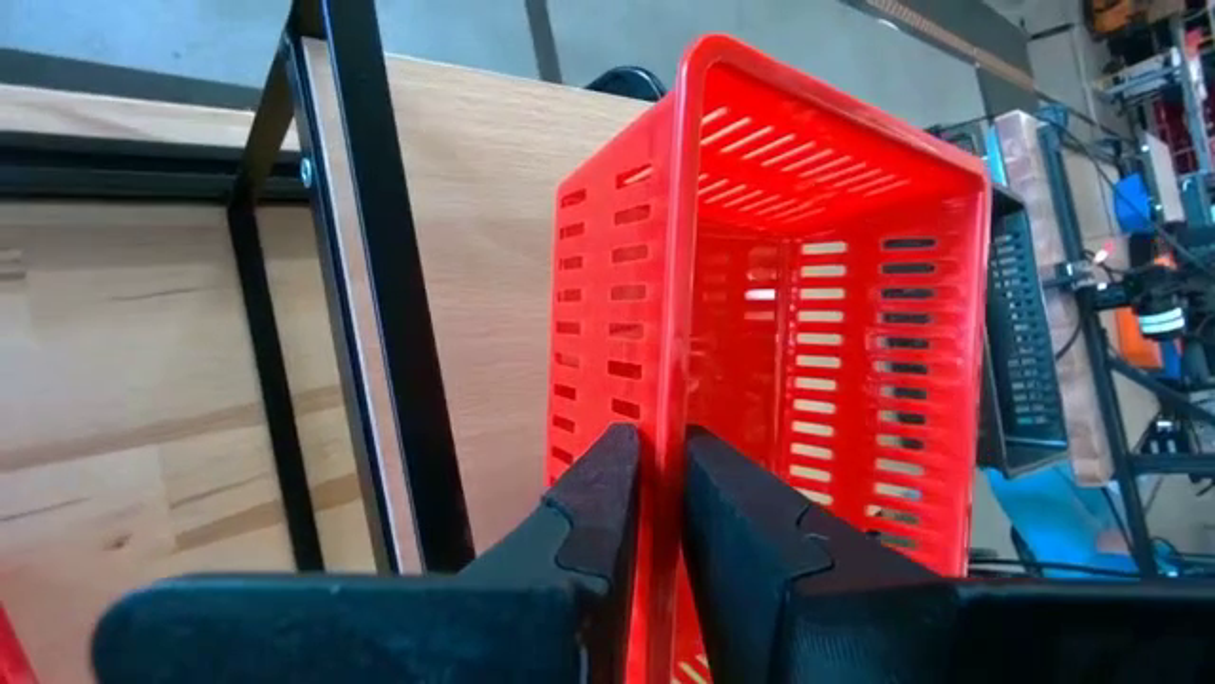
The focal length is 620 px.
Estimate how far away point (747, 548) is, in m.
0.069
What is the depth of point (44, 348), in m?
0.221
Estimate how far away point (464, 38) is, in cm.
140.6
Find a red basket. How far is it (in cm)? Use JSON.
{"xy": [769, 246], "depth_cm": 19.1}
